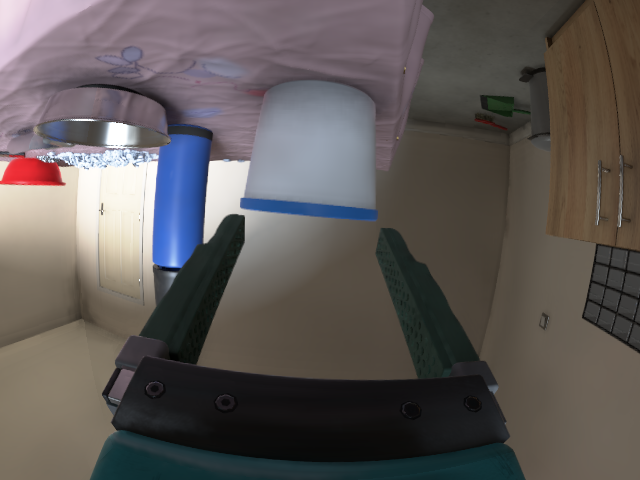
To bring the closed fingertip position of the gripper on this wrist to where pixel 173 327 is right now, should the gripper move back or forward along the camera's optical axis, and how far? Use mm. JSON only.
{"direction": "back", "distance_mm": 88}

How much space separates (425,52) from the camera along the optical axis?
120.7 centimetres

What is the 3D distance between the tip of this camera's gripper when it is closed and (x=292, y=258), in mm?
2463

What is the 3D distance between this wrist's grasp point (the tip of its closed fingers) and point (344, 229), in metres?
2.344

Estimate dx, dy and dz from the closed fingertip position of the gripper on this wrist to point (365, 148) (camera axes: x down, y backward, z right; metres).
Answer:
(-0.067, -0.058, 0.039)

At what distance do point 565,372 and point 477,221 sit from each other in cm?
144.5

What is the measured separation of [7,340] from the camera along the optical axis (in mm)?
2102

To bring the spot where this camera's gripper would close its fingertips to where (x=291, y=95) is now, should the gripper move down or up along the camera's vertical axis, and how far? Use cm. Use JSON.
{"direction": "up", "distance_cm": 10.5}

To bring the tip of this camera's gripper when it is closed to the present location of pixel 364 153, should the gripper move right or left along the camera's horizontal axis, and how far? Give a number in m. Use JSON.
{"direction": "right", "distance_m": 0.038}

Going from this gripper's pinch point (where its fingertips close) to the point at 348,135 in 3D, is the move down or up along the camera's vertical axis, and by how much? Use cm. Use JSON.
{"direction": "up", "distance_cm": 7.4}

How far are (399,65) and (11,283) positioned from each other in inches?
165.58

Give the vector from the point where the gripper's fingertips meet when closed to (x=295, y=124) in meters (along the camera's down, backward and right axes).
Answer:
(-0.080, -0.042, -0.013)

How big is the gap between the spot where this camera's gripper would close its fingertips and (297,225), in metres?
2.422

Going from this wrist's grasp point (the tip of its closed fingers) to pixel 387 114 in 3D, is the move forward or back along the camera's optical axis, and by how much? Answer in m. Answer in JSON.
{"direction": "forward", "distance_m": 0.104}

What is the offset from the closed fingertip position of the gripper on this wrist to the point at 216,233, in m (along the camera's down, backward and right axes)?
(0.000, 0.029, -0.044)

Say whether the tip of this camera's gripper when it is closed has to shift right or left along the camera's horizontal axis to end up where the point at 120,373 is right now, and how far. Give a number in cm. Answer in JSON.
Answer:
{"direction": "left", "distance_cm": 4.5}

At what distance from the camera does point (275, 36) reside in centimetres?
14.9

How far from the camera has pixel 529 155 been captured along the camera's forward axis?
1785mm

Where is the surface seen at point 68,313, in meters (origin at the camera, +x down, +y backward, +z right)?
(1.007, -3.121, -3.447)

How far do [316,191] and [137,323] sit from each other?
374.1cm
